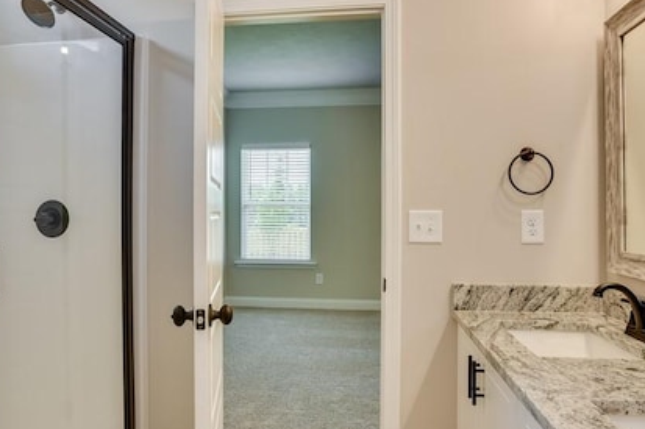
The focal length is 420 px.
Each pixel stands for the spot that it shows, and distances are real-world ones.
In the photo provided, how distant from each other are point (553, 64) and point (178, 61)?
1591 mm

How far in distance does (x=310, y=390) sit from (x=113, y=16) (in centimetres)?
253

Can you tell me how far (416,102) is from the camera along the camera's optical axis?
177cm

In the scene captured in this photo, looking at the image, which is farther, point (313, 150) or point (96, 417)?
point (313, 150)

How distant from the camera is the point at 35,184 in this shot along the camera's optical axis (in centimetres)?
154

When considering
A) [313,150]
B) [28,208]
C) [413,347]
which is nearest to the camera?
[28,208]

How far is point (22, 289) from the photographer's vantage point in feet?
4.84

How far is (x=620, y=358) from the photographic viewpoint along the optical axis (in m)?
1.30

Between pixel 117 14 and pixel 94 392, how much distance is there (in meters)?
1.66

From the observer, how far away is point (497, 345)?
128 centimetres

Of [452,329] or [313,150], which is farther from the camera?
[313,150]

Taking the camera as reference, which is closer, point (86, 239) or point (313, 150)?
point (86, 239)

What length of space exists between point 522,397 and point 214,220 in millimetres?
1028

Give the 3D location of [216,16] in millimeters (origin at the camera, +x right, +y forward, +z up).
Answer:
(-375, 1447, 696)

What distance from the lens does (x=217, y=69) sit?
1516 millimetres

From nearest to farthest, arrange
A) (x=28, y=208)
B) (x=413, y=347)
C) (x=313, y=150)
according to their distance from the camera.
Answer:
(x=28, y=208) → (x=413, y=347) → (x=313, y=150)

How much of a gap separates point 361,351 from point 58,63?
10.2 feet

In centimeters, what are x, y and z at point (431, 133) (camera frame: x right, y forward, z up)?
(45, 177, 34)

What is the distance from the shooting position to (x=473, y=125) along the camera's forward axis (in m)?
1.76

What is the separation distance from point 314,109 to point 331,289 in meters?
2.22

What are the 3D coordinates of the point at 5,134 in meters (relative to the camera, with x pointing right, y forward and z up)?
(-1.09, 1.40, 0.27)

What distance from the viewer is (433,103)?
176 cm

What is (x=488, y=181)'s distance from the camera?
1.75 m
